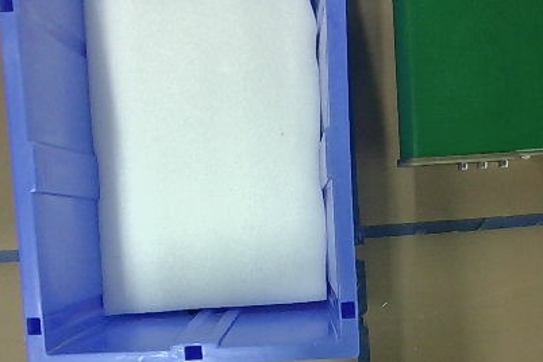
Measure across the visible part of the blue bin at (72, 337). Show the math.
Actual span ≈ 20.2 cm
Edges: (12, 160), (349, 147)
Apparent span = sqrt((349 - 12)^2 + (160 - 147)^2) = 337 px
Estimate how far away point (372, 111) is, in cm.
50.6
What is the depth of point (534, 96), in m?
0.43
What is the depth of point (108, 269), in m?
0.48
